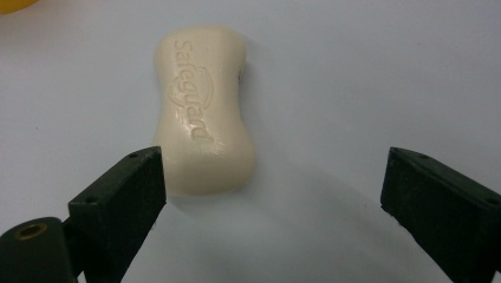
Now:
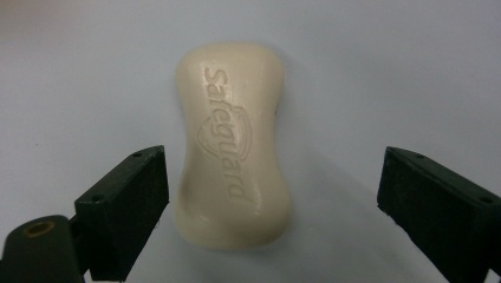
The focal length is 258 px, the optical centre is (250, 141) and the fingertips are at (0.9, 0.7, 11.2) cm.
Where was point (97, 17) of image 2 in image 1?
[92, 23]
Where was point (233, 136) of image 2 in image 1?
[197, 90]
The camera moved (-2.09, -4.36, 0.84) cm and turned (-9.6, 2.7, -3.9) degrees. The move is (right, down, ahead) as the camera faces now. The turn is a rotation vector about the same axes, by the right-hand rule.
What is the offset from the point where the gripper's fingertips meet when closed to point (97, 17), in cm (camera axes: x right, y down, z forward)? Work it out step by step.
In image 1: (92, 23)
Lens distortion: small
With the camera's turn undone = (92, 23) rotated by (9.6, -2.7, 3.9) degrees = (68, -52)
Parallax in y = -52 - 17 = -69 px
Pixels from centre = -52 - 141 = -193 px
Depth = (focal length × move down - pixels from centre × move ahead) / parallax = (258 × (-4.36) - (-193) × 0.84) / (-69) = (-1124.88 - (-162.12)) / (-69) = -962.76 / (-69) = 14.0 cm
Right of the camera = (x - centre x) × depth / focal length = (97 - 250) × 14.0 / 258 = -8.3 cm
Down from the camera = (y - centre y) × depth / focal length = (17 - 141) × 14.0 / 258 = -6.7 cm
From the fingertips = (right, down, depth) - fingertips = (-8.3, -6.7, 14.0) - (0.9, 0.7, 11.2) = (-9.2, -7.4, 2.8) cm
Would closing now pinch that exact spot? no
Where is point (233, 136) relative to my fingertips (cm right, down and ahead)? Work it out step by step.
In image 1: (197, 90)
Lens distortion: small
With the camera's turn undone = (197, 90) rotated by (9.6, -2.7, 3.9) degrees = (186, 38)
Parallax in y = 38 - 136 = -98 px
Pixels from centre = 38 - 141 = -103 px
Depth = (focal length × move down - pixels from centre × move ahead) / parallax = (258 × (-4.36) - (-103) × 0.84) / (-98) = (-1124.88 - (-86.52)) / (-98) = -1038.36 / (-98) = 10.6 cm
Right of the camera = (x - centre x) × depth / focal length = (233 - 250) × 10.6 / 258 = -0.7 cm
Down from the camera = (y - centre y) × depth / focal length = (136 - 141) × 10.6 / 258 = -0.2 cm
From the fingertips = (right, down, depth) - fingertips = (-0.7, -0.2, 10.6) - (0.9, 0.7, 11.2) = (-1.6, -0.9, -0.6) cm
Would closing now pinch that exact spot? maybe
